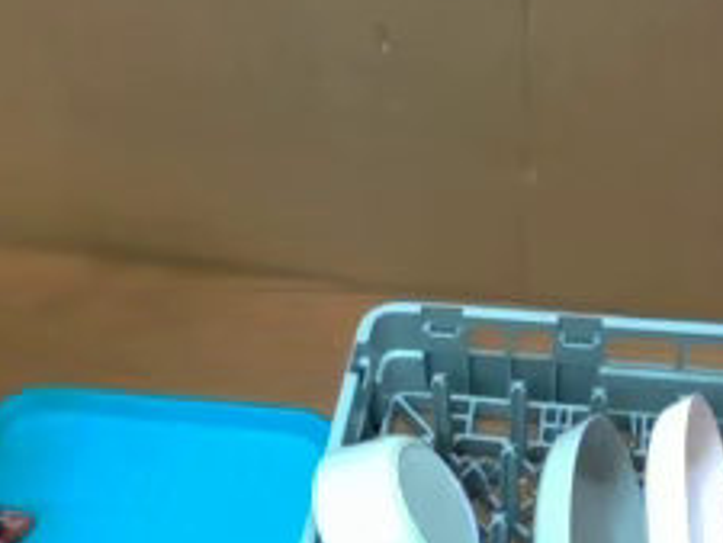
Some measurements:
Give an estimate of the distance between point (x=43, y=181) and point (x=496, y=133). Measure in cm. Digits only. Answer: 43
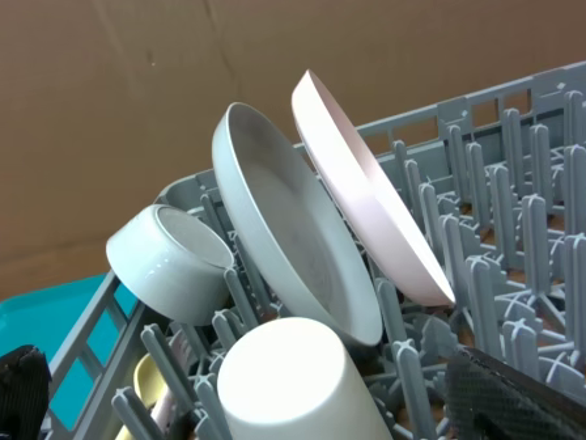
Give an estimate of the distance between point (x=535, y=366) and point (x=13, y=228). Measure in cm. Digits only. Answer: 82
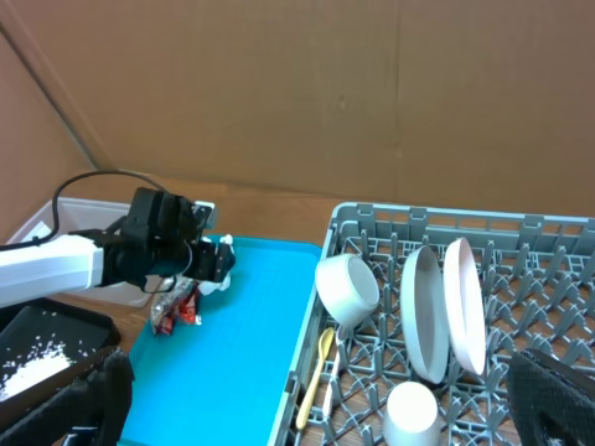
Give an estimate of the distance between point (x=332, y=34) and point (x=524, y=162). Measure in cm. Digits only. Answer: 40
